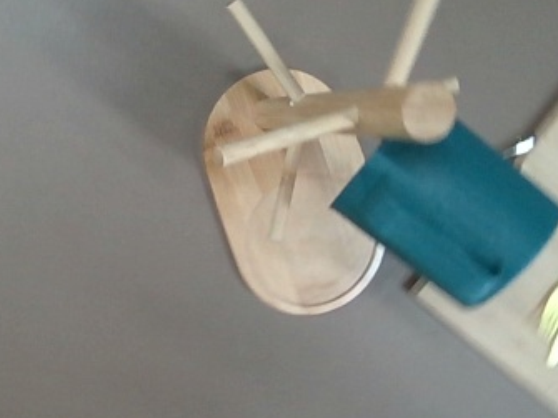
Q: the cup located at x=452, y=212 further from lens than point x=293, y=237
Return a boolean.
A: false
